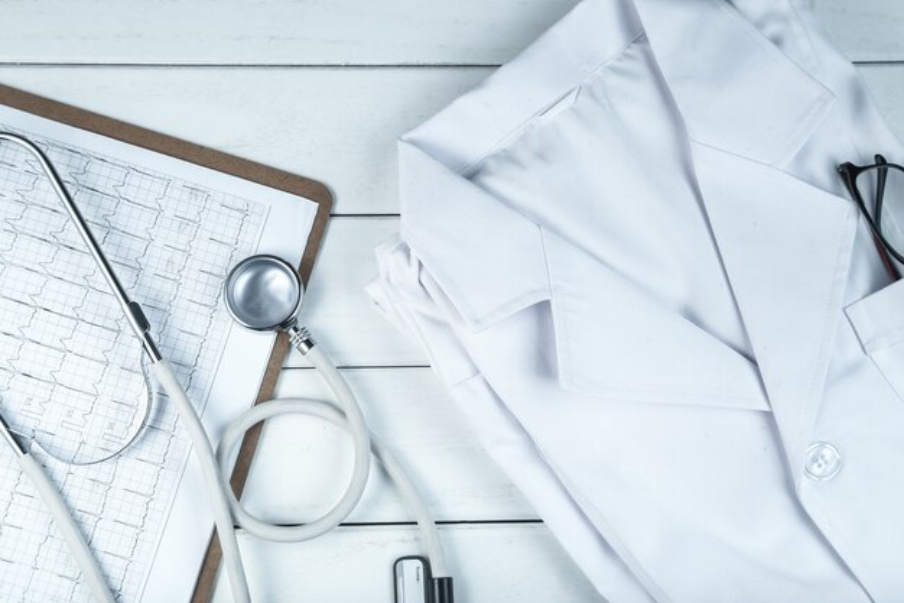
Is the black eyeglasses at pixel (880, 206) more than 200 cm from where the picture was taken? Return a boolean.
Answer: false
Give me the depth of the stethoscope chest piece at pixel (263, 294).
Answer: 97.3 cm
Guess how far point (667, 81) is from the lens.
Answer: 92.4 cm
In this image, is point (820, 174) over 57 cm away from the camera? Return a boolean.
Answer: true
Work out how far point (692, 6) is from the camera's viewpoint.
Answer: 93.0 cm
how far away is point (846, 441) from the camera in this shot
Answer: 89.8 cm
